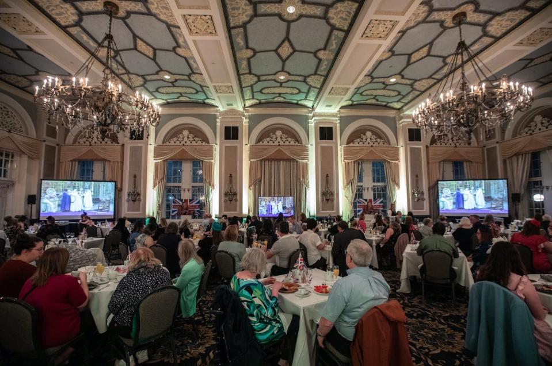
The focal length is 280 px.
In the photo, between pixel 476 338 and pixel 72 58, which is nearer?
pixel 476 338

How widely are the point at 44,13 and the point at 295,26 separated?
512cm

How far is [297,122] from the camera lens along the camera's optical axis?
1144cm

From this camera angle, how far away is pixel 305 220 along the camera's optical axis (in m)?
8.38

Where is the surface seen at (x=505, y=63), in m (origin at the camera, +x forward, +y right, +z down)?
(7.44, 6.13, -3.19)

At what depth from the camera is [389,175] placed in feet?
37.8

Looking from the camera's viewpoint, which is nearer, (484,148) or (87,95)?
(87,95)

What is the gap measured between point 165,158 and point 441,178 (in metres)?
11.3

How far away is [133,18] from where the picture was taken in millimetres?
5887

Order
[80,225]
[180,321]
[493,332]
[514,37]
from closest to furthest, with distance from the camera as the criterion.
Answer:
[493,332] < [180,321] < [514,37] < [80,225]

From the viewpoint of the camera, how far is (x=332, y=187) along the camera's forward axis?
10977 mm

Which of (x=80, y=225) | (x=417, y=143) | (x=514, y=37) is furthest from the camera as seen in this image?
(x=417, y=143)

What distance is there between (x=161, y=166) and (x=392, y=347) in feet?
35.2

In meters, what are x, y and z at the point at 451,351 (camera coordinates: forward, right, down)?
(2.90, 1.83, 1.76)

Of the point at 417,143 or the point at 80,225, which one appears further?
the point at 417,143

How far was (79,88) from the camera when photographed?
484cm

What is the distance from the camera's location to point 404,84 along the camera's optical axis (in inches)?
370

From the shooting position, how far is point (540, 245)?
3578 mm

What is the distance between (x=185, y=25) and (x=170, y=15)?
0.48m

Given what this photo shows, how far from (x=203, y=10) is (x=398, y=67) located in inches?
228

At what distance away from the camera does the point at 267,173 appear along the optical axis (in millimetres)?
11281

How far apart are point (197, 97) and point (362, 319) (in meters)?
10.3

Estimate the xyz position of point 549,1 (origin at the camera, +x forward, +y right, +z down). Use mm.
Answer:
(5398, 5291, -3520)
